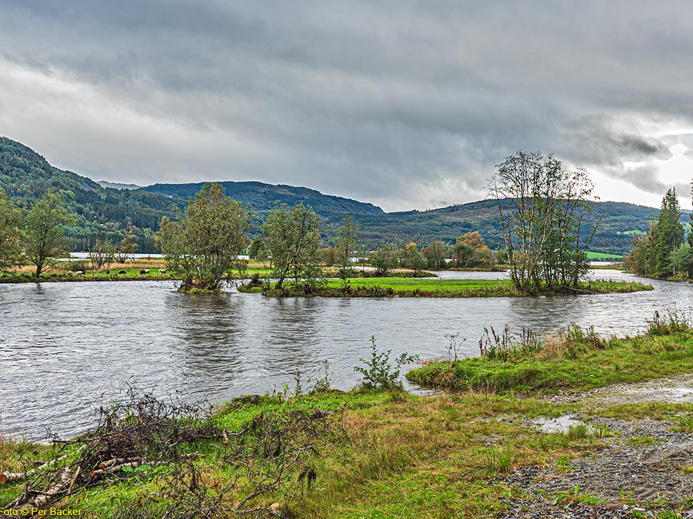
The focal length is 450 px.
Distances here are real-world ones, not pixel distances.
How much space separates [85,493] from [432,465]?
236 inches

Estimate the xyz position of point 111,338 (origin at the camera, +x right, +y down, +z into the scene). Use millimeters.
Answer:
(-14269, 4811, 27605)

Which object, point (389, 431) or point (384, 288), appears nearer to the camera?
point (389, 431)

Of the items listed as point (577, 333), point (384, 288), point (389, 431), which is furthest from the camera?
point (384, 288)

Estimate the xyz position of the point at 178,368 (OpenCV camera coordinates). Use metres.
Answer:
(-7.40, 4.84, 20.07)

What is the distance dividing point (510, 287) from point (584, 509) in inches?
2299

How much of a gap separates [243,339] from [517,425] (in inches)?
757

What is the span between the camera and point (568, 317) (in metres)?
38.1

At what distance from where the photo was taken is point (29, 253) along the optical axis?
256 ft

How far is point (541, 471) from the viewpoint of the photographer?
801 cm

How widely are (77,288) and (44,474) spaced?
214 ft

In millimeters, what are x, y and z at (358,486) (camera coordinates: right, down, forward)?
(209, 3842, 7707)

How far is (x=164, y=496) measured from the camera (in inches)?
267

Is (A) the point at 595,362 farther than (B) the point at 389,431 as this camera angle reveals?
Yes

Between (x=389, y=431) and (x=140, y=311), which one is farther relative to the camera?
(x=140, y=311)

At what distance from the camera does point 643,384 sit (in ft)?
50.4

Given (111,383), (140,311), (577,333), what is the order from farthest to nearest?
(140,311)
(577,333)
(111,383)

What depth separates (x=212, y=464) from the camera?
8.75m

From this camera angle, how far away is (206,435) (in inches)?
400

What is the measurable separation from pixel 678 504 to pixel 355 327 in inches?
1043

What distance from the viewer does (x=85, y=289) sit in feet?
208

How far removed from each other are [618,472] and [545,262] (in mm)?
61349

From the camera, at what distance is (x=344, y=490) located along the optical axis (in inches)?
295
